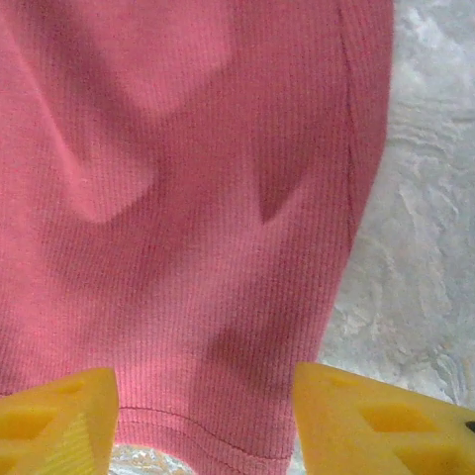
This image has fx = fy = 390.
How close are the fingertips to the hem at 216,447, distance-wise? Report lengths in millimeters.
Approximately 43 millimeters
